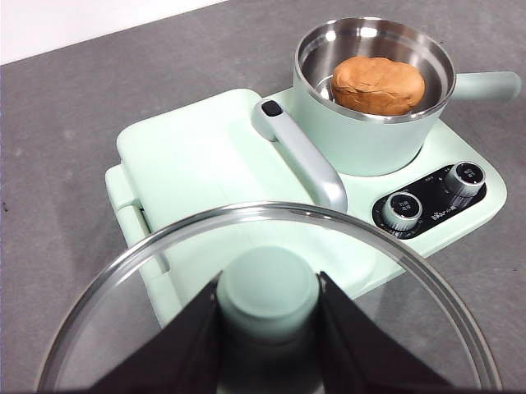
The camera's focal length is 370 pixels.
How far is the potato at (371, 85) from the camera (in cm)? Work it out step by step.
Real size ≈ 9.2 cm
Edge pixels: (332, 83), (425, 89)
Size in pixels = sqrt((425 - 332)^2 + (89 - 83)^2) = 93 px
Depth = focal length * real size / size in pixels = 370 * 9.2 / 93 = 36.6 cm
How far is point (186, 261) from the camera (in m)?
0.18
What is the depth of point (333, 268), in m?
0.20
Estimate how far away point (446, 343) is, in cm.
14.7
